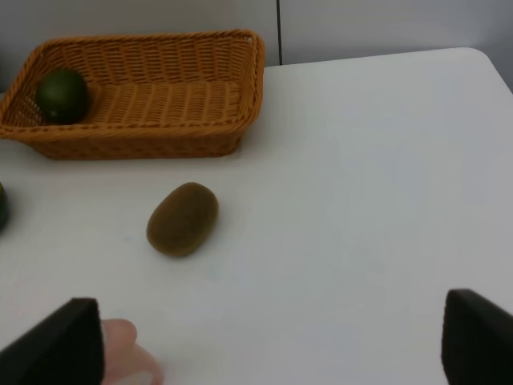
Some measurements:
Find the left/right offset of the brown kiwi relative to the tips of the gripper. Round it.
Answer:
The sideways correction needed to align the end effector with the brown kiwi is 6 centimeters left.
How far is the brown kiwi from where the picture was taken? Round it.
Answer:
The range from the camera to the brown kiwi is 45 centimeters.
How far in front of the tool tip does the pink bottle sit along the approach axis, ignoring sideways offset? Round it.
Answer:
Along the tool axis, the pink bottle sits beyond the tool tip by 18 centimeters.
Where does the pink bottle sit, left or right, with respect to the gripper?
Answer:
The side of the gripper that the pink bottle is on is the left.
